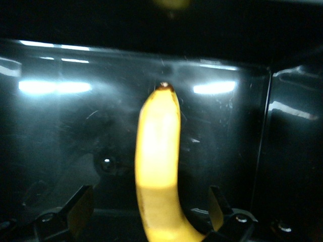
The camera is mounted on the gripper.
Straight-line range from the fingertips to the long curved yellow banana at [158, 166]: 3.2 centimeters.
